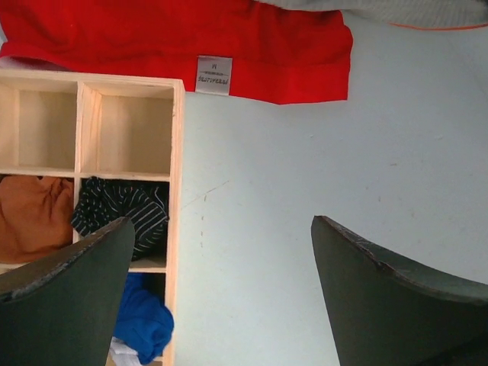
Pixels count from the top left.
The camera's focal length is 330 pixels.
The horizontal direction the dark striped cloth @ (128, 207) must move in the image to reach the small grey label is right.
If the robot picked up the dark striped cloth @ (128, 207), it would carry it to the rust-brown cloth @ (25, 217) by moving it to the left in the frame.
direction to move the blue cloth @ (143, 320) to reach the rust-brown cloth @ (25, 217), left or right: left
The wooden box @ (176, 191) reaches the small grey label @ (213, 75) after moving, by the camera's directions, 1.2 inches right, 4.3 inches up and 1.5 inches forward.
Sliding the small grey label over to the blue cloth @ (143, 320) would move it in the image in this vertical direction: down.
